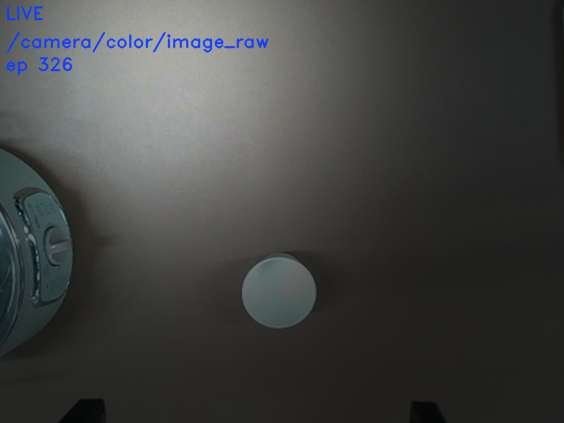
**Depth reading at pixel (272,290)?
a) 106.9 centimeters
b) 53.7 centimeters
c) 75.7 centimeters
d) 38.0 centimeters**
b

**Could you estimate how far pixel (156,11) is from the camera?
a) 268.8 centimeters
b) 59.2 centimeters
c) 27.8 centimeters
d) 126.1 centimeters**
b

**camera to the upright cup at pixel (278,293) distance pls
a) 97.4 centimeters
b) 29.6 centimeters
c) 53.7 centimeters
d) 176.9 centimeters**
c

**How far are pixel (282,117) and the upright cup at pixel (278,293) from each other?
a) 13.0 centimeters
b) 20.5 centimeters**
b

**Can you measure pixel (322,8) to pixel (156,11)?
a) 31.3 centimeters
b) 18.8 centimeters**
b

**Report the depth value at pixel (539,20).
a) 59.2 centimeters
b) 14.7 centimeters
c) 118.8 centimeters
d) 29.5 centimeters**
a

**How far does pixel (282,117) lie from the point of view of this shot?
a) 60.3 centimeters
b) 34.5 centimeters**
a

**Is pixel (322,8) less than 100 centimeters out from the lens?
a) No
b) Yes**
b

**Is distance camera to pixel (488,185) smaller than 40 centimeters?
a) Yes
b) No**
b

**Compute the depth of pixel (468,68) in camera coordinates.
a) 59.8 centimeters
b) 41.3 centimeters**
a

